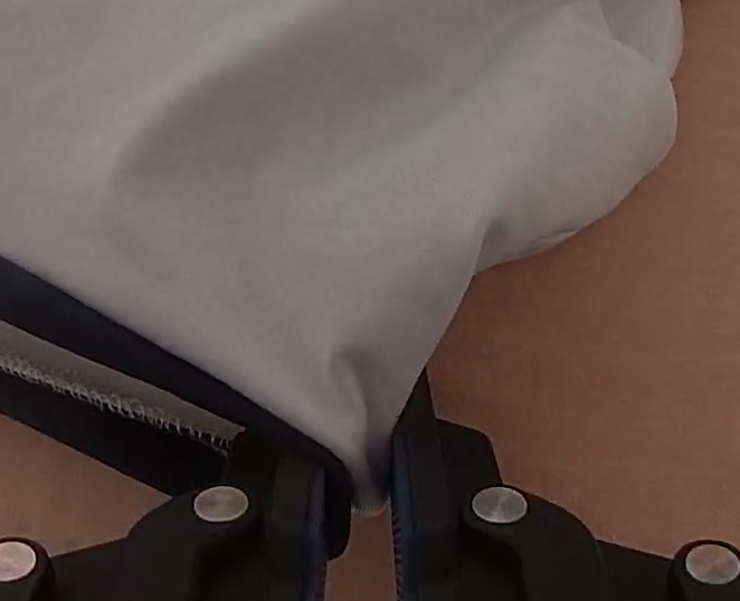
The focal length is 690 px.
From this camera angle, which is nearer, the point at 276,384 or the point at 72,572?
the point at 72,572

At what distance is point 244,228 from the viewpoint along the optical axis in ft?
0.374

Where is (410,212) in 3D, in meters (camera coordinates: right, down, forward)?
(0.007, -0.014, 0.112)

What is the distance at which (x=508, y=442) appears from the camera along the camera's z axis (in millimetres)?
126

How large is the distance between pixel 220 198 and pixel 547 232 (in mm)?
58

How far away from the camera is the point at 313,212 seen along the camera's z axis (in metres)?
0.114

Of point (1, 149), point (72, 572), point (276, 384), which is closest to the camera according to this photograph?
point (72, 572)

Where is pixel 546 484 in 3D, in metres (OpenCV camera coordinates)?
(0.032, 0.035, 0.123)

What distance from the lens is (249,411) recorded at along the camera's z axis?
10.4 cm

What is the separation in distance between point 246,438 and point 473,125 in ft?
0.214

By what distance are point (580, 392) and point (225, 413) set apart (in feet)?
0.214

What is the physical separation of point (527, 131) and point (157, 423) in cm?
8.4

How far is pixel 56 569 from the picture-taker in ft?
0.244

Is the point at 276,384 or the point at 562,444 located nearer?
the point at 276,384

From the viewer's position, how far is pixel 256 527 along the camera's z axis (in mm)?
82

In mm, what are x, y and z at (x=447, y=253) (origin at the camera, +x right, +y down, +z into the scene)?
(12, -7, 110)

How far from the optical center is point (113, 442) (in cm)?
12.4

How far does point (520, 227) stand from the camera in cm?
11.6

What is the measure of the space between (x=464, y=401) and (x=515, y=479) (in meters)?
0.018

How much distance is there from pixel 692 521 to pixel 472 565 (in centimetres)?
6.1

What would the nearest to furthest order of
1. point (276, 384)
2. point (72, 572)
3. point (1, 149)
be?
point (72, 572), point (276, 384), point (1, 149)

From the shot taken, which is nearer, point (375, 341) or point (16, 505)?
point (375, 341)

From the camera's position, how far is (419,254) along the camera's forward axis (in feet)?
0.360
